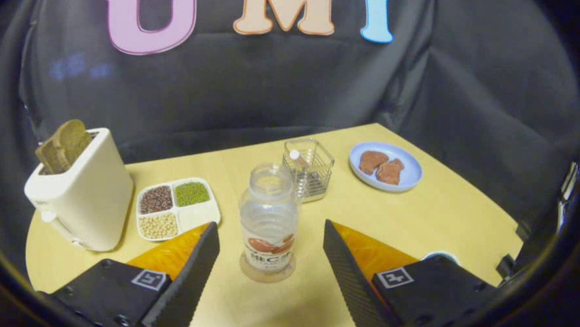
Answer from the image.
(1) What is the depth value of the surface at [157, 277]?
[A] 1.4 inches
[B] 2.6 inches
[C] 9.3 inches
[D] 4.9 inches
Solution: B
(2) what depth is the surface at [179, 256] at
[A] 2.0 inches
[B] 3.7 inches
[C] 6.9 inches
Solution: B
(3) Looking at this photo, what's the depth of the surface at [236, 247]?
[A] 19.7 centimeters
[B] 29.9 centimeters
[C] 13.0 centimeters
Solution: B
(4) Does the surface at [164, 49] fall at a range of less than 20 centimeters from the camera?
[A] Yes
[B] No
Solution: B
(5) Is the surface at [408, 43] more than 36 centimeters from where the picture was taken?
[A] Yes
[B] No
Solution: A
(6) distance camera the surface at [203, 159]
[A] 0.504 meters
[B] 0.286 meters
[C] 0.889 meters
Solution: A
